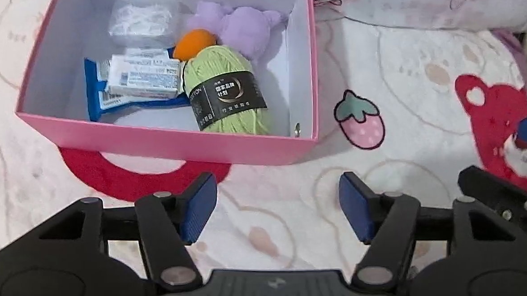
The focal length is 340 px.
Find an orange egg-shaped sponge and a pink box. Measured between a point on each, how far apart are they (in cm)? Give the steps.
Orange egg-shaped sponge: pixel (197, 39), depth ≈ 37.0 cm
Pink box: pixel (52, 96), depth ≈ 31.1 cm
Offset across the image ≈ 17.0 cm
Depth offset = 37.0 - 31.1 = 5.9 cm
Distance = √(offset across the image² + depth offset²) = √(17.0² + 5.9²) = 18.0 cm
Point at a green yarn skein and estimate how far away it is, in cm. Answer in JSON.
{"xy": [217, 59], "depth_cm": 33.6}
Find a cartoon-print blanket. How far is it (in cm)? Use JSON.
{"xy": [416, 106], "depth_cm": 44.1}
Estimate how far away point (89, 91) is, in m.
0.342
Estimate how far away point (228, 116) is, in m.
0.319
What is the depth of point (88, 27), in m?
0.396
